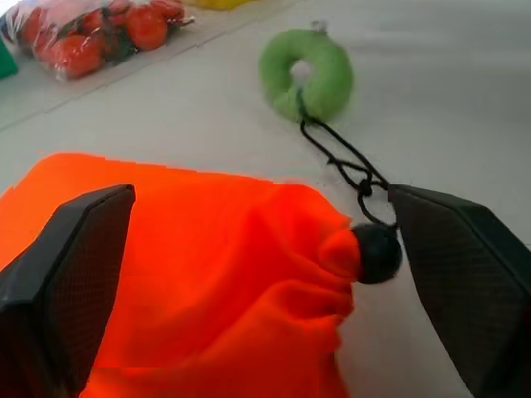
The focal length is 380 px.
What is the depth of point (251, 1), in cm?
46.0
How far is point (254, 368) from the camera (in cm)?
8.6
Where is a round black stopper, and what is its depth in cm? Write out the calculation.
Location: (376, 251)
Opposite edges: (374, 224), (381, 282)
Size in the image = √((381 − 374)² + (282 − 224)²) = 58 px
Physical size ≈ 1.5 cm
Depth = focal length × physical size ÷ size in the image = 380 × 1.5 ÷ 58 = 9.8 cm
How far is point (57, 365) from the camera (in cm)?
6.2
